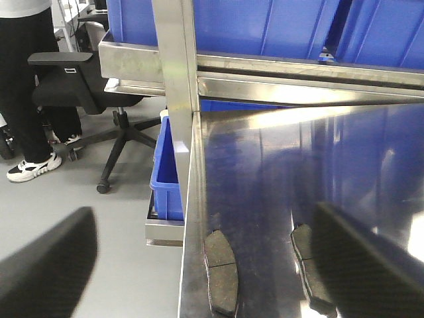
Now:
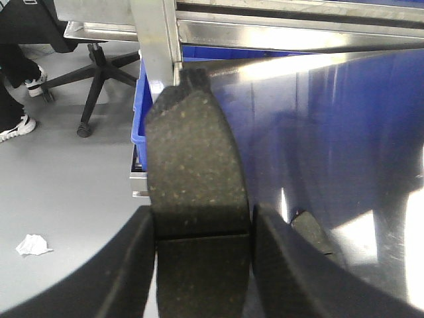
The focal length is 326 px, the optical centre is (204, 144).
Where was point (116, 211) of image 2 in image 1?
[128, 266]
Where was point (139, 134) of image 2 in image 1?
[157, 180]
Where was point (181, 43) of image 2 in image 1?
[199, 96]
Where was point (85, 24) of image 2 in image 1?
[122, 81]
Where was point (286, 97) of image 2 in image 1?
[289, 139]
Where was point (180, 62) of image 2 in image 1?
[198, 112]
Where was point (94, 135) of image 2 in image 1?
[112, 191]
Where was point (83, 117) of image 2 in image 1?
[104, 174]
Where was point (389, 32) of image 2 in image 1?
[378, 89]
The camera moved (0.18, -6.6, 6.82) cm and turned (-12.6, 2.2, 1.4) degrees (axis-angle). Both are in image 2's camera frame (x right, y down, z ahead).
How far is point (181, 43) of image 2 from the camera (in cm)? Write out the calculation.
In image 1: (199, 96)
Lens distortion: small
With the camera's turn undone = (199, 96) rotated by (12.6, -2.2, -1.4) degrees = (184, 19)
Shift in y = 19 - 43 = -24 px
Pixels from centre = 19 - 144 = -125 px
Depth = (focal length × move down - pixels from centre × move ahead) / shift = (326 × (-6.6) - (-125) × 6.82) / (-24) = (-2151.6 - (-852.5)) / (-24) = -1299.1 / (-24) = 54.1 cm
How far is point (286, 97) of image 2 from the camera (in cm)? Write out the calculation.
In image 1: (289, 139)
Lens distortion: small
With the camera's turn undone = (289, 139) rotated by (12.6, -2.2, -1.4) degrees = (277, 64)
Shift in y = 64 - 97 = -33 px
Pixels from centre = 64 - 144 = -80 px
Depth = (focal length × move down - pixels from centre × move ahead) / shift = (326 × (-6.6) - (-80) × 6.82) / (-33) = (-2151.6 - (-545.6)) / (-33) = -1606 / (-33) = 48.7 cm
